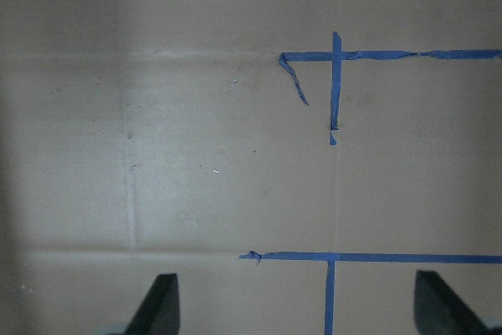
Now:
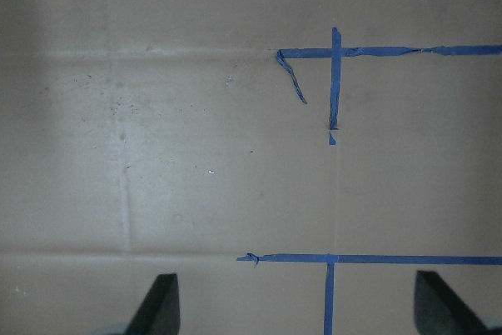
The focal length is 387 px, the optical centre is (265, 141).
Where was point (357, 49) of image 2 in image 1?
[356, 53]
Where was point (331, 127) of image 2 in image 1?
[332, 128]
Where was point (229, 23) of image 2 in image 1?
[234, 28]
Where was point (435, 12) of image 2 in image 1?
[431, 18]
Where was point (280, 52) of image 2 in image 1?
[282, 55]
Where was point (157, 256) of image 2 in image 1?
[162, 253]
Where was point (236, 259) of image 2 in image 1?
[239, 257]
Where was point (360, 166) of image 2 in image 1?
[360, 165]
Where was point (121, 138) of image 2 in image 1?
[129, 138]
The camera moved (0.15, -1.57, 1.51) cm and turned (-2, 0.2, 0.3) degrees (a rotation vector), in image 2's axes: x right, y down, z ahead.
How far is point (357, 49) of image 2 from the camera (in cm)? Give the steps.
In image 1: (356, 53)
Lens distortion: small
With the camera's turn undone = (356, 53) rotated by (2, -0.2, -0.3) degrees = (355, 38)
Shift in y = 38 - 49 = -11 px
Pixels from centre = 38 - 141 = -103 px
Depth = (focal length * move down - pixels from centre * move ahead) / shift = (387 * (-1.57) - (-103) * 1.51) / (-11) = (-607.59 - (-155.53)) / (-11) = -452.06 / (-11) = 41.1 cm
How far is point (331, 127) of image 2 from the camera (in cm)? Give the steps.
In image 1: (332, 128)
Lens distortion: small
With the camera's turn undone = (332, 128) rotated by (2, -0.2, -0.3) degrees = (331, 114)
Shift in y = 114 - 127 = -13 px
Pixels from centre = 114 - 141 = -27 px
Depth = (focal length * move down - pixels from centre * move ahead) / shift = (387 * (-1.57) - (-27) * 1.51) / (-13) = (-607.59 - (-40.77)) / (-13) = -566.82 / (-13) = 43.6 cm
